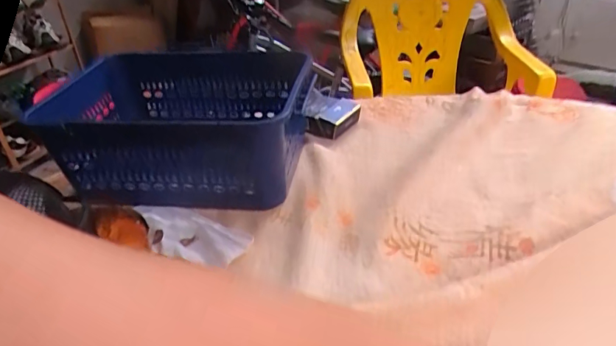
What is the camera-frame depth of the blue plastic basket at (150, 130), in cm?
45.4
